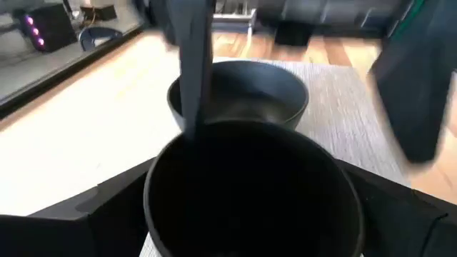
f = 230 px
[request] Is the gripper lined up with the dark cup at column 251, row 195 to within 50 millimetres?
[reply] yes
